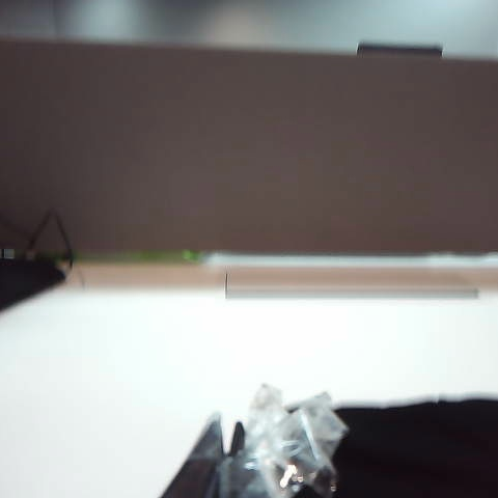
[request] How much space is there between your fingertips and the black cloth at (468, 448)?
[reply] 34.3 cm.
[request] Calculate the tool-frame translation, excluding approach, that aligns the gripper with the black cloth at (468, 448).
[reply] 16.1 cm right and 23.8 cm down.
